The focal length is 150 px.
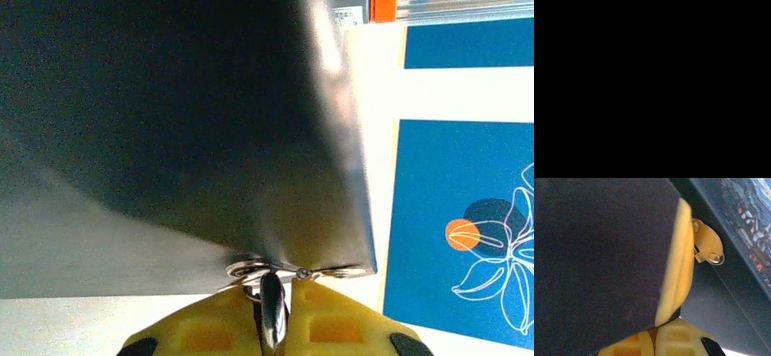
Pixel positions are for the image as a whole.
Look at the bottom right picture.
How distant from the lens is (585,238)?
1.15 inches

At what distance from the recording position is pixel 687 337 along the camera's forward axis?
64 mm

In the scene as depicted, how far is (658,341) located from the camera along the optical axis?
0.199ft

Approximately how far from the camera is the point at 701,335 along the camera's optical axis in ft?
0.21

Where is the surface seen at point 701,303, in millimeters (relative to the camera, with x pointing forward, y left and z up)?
(104, -34, -25)

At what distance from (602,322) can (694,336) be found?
0.05 metres

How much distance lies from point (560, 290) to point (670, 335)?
0.05m

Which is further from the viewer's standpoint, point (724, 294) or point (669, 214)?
point (724, 294)

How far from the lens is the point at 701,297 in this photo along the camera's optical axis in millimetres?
100

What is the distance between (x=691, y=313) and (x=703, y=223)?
7.5cm

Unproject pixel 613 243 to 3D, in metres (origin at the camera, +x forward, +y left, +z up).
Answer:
(0.034, 0.009, 0.005)

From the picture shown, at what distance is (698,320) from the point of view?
117 mm

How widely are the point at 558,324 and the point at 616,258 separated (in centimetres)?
1.7

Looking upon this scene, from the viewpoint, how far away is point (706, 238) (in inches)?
2.81

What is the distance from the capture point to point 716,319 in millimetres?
105

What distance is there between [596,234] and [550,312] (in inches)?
0.68

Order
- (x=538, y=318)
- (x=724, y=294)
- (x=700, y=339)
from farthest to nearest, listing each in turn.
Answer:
(x=724, y=294)
(x=700, y=339)
(x=538, y=318)

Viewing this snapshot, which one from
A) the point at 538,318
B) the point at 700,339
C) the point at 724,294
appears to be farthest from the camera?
the point at 724,294

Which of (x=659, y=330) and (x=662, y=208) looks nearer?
(x=662, y=208)

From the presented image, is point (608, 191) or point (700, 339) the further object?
point (700, 339)

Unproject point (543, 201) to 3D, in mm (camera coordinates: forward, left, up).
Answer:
(25, 19, 11)

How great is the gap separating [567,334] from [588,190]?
29mm

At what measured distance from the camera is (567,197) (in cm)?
2.7
